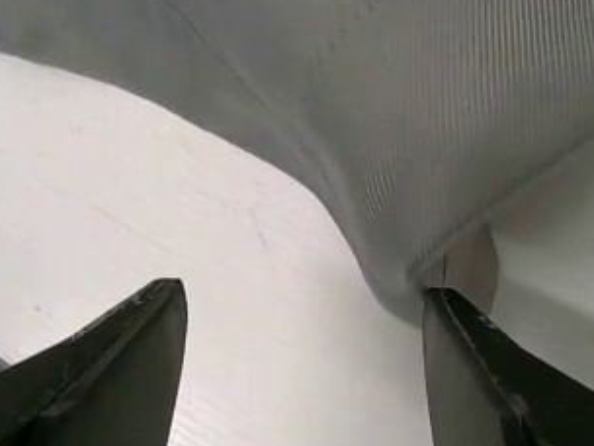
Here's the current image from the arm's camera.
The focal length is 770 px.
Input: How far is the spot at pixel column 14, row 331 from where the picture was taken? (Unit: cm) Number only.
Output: 33.6
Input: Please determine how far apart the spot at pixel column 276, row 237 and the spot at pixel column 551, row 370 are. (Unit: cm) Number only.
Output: 14.9
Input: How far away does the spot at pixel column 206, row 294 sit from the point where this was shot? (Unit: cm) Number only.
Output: 26.6
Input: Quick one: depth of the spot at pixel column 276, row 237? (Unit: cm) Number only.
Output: 24.3
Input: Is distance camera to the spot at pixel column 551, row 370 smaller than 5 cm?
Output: no
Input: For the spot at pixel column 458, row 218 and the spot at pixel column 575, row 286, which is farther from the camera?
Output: spot at pixel column 575, row 286
